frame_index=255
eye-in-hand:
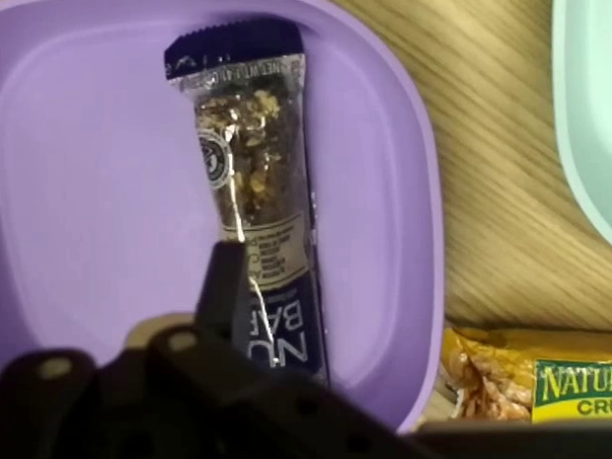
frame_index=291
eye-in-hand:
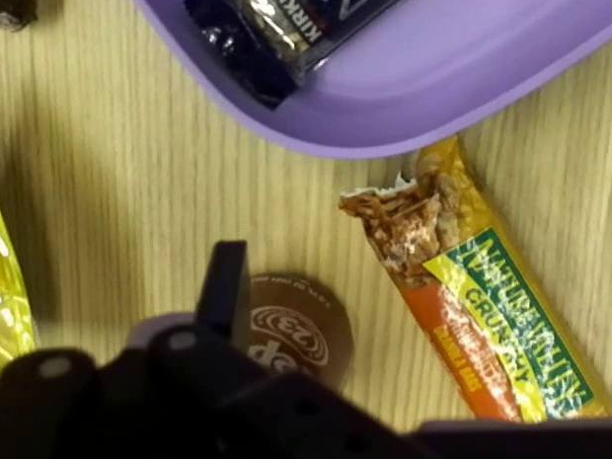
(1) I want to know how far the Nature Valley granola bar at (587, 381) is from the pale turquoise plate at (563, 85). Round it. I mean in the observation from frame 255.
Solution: 4 in
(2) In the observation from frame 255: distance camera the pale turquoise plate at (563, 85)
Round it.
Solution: 8 in
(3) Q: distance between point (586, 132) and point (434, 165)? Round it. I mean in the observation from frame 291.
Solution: 2 in
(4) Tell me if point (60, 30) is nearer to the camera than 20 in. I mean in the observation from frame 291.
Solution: Yes
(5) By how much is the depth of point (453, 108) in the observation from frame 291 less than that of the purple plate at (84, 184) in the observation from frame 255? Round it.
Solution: 2 in
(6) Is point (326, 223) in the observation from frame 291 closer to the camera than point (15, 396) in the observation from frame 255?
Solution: No
